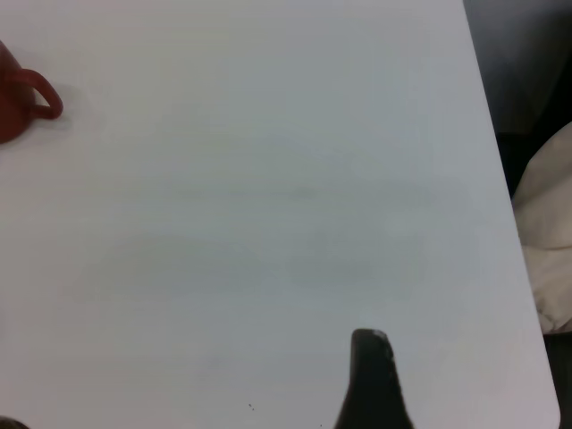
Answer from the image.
Of the spot at (290,125) and the spot at (221,377), the lower depth value goes to the spot at (221,377).
A string stretched from the spot at (145,86) to the spot at (221,377) would measure 319 mm.
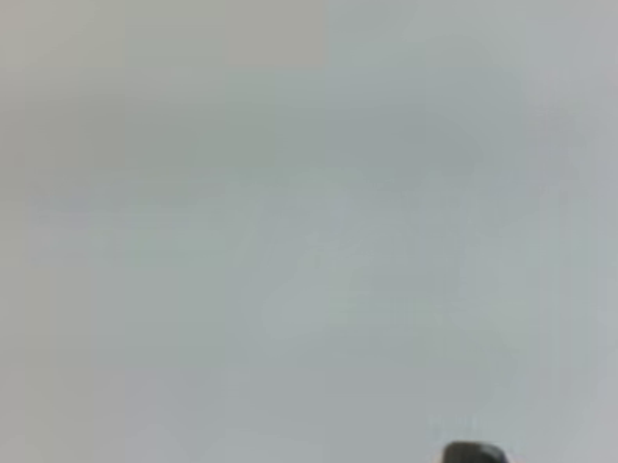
A string stretched from the spot at (402,35) to the spot at (52,94) would measure 167 mm.
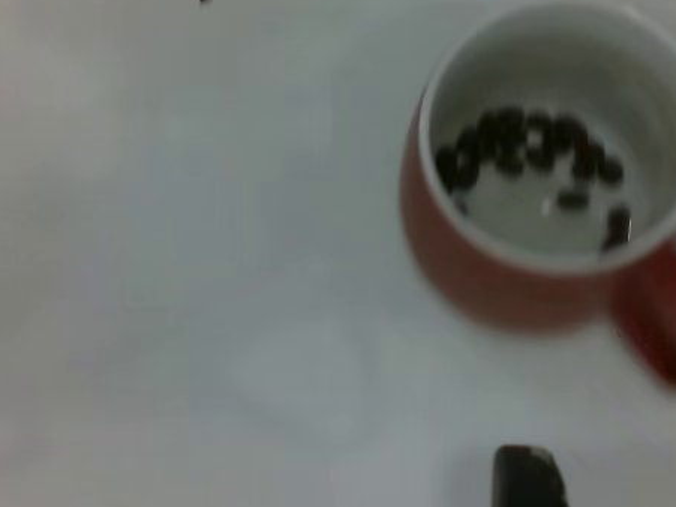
A string stretched from the spot at (332,365) to the spot at (606,324) would measure 89 mm.
